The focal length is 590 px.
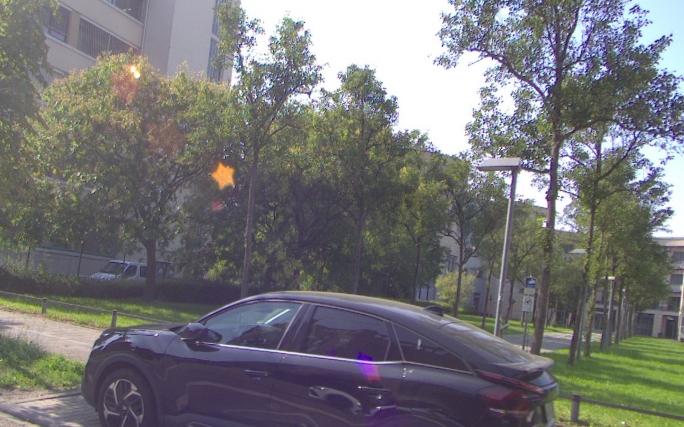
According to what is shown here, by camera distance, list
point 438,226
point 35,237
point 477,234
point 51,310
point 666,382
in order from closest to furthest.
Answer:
point 51,310 < point 666,382 < point 35,237 < point 438,226 < point 477,234

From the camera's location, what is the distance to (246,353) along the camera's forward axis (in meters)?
4.55

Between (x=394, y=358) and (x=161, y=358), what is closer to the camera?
(x=394, y=358)

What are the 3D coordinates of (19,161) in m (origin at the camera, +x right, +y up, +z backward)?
(-4.41, 0.70, -7.77)

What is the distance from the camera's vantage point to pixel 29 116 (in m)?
8.18

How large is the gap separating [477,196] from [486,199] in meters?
1.66

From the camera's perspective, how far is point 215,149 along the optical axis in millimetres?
14997

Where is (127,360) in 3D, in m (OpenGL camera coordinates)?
(-1.89, -1.25, -4.95)

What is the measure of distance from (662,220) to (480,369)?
3158 centimetres

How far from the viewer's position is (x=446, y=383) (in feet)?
12.8

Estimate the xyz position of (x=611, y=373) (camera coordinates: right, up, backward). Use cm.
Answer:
(694, -405, -1597)

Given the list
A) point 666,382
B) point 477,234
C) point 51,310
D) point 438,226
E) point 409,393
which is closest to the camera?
point 409,393

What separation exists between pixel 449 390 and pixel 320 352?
3.54 ft

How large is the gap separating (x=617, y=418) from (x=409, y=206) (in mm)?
15388

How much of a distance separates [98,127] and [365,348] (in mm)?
14342

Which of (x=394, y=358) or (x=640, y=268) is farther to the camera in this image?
(x=640, y=268)

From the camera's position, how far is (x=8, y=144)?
7675mm

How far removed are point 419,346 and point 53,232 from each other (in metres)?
16.9

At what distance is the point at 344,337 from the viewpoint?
435cm

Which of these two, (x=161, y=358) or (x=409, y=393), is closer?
(x=409, y=393)

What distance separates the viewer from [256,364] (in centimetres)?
449

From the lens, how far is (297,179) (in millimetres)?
20580

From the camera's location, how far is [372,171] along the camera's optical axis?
19.2 meters
